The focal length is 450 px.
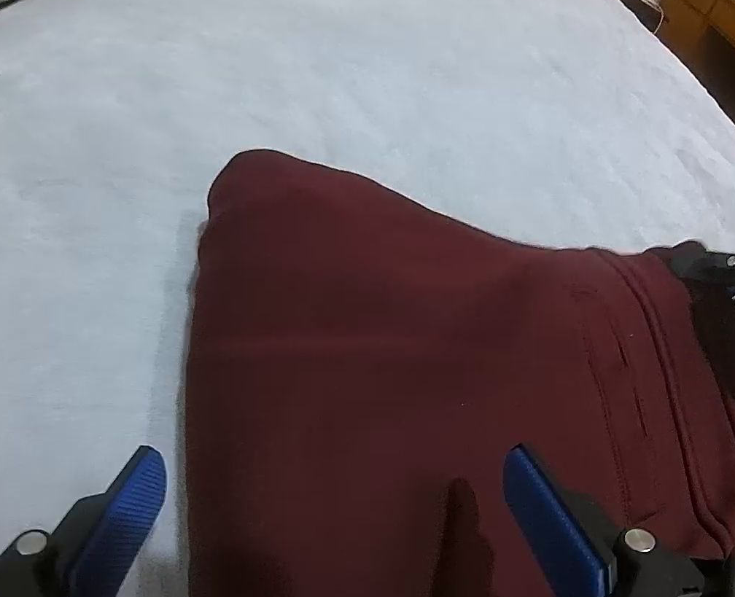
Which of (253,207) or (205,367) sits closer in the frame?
(205,367)

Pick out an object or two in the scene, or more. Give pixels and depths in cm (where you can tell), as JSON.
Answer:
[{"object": "pale blue-grey bed sheet", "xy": [114, 157], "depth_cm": 24.9}, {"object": "ribbed waistband", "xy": [693, 410]}, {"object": "dark maroon fabric pants", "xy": [406, 410], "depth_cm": 14.6}]

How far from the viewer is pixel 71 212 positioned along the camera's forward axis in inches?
8.56

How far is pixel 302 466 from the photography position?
130 millimetres

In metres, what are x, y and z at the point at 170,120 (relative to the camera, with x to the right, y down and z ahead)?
(-0.136, -0.128, 0.280)

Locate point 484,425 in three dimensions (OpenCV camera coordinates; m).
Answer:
(0.041, 0.043, 0.148)

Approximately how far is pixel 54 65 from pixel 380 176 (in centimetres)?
31.7

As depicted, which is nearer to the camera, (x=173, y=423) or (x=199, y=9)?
(x=173, y=423)

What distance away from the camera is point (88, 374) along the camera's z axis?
6.86 inches

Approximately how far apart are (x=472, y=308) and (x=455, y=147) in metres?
0.201

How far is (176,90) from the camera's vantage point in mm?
301

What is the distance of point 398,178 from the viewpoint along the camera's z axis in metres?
0.296

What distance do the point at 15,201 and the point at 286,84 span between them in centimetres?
22.4

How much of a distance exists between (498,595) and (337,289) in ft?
0.398

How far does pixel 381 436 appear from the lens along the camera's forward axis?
14.0 cm

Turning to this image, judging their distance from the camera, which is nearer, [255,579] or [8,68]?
[255,579]

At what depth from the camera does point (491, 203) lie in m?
0.303

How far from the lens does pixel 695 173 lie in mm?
424
